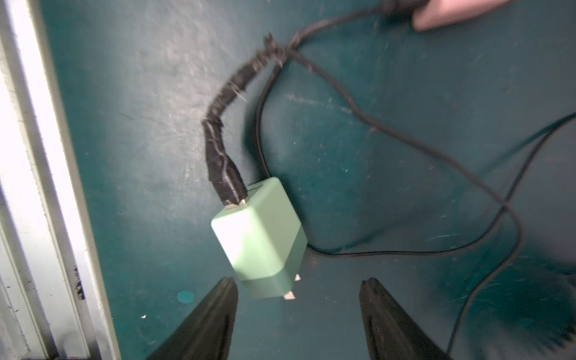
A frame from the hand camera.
Ignoring left-right and up-down, how far ahead of the fingers along the tool axis is the pink adapter @ 441,13 (cm)?
5.3 centimetres
Where does the pink adapter @ 441,13 sit laterally compared with the fingertips (cm)?
6.6 centimetres to the right
Measure how far the pink adapter @ 441,13 sits above or below the gripper's centerline in the wrist view. (in cm)
10.9 centimetres up
